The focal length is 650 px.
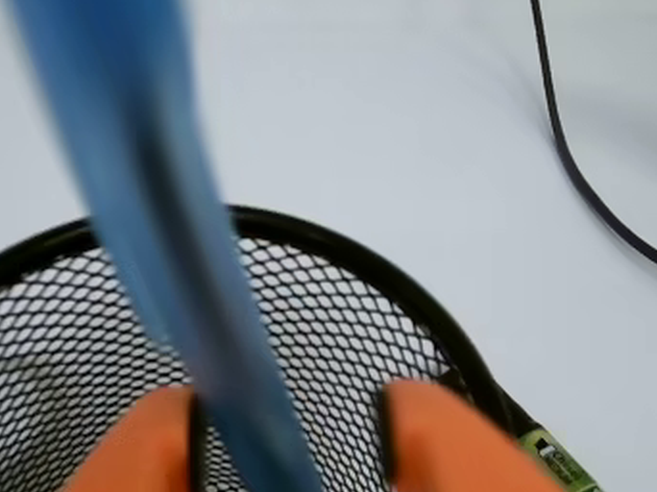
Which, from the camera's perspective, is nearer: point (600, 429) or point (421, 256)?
point (600, 429)

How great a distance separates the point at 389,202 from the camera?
0.329 meters

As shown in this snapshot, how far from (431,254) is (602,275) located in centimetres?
8.0

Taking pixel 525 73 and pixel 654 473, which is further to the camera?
pixel 525 73

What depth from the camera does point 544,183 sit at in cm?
37.0

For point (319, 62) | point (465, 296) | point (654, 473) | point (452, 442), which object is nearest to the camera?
point (452, 442)

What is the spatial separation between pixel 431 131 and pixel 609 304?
0.149 metres

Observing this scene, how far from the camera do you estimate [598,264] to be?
319mm

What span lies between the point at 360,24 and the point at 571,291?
0.937ft

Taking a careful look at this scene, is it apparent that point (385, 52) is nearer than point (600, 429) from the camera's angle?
No

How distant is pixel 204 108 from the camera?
1.193 ft

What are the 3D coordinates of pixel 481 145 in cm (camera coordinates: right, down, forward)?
(8.9, -6.0, 39.2)

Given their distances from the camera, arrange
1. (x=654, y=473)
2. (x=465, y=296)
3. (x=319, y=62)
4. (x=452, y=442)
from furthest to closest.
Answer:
(x=319, y=62) > (x=465, y=296) > (x=654, y=473) > (x=452, y=442)

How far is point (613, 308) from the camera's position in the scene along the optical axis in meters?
0.295

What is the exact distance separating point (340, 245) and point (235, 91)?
0.281 m

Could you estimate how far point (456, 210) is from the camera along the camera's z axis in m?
0.333

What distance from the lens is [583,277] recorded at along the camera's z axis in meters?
0.308

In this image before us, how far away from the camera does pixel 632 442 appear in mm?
236

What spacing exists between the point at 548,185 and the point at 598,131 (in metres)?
0.090

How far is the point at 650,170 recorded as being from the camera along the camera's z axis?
0.404 metres

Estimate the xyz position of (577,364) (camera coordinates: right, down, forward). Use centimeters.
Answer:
(9.6, 4.6, 26.2)

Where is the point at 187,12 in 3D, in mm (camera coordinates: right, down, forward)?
(-92, -153, 421)

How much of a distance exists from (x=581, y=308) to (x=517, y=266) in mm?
32
